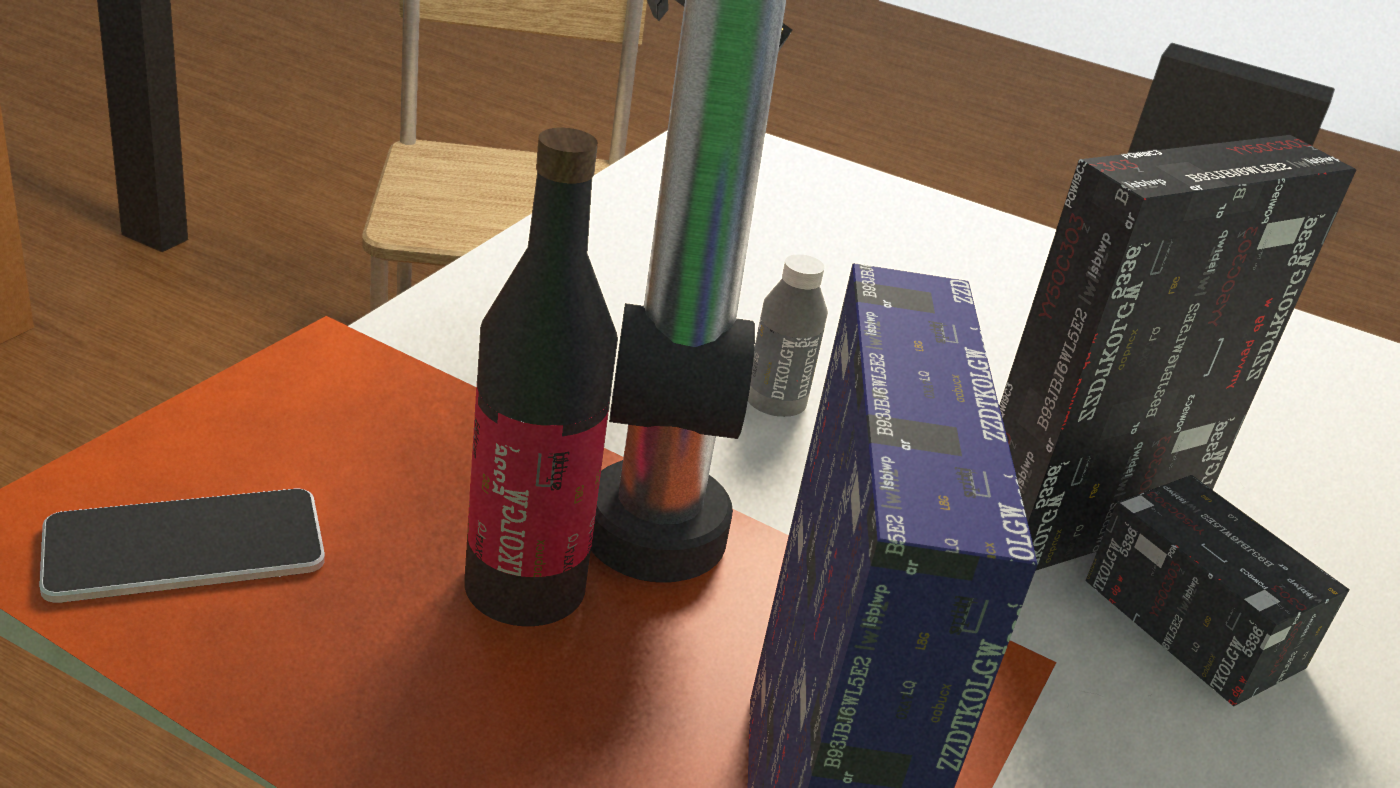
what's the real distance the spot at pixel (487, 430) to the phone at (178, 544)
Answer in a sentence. The spot at pixel (487, 430) and the phone at (178, 544) sit about 22.3 cm from each other.
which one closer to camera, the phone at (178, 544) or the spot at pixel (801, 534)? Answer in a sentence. When the phone at (178, 544) and the spot at pixel (801, 534) are compared by distance to the camera, the closer is the spot at pixel (801, 534).
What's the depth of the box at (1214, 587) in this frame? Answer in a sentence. The camera sees the box at (1214, 587) at a depth of 83.7 cm.
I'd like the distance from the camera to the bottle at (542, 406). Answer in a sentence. The bottle at (542, 406) lies at roughly 72.3 cm from the camera.
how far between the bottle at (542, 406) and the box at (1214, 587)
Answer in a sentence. Going straight from the bottle at (542, 406) to the box at (1214, 587) covers 43.7 cm.
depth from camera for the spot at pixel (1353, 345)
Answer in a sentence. The scene depth at the spot at pixel (1353, 345) is 128.7 cm.
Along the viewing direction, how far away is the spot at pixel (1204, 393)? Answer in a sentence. In camera coordinates, the spot at pixel (1204, 393) has a depth of 90.9 cm.
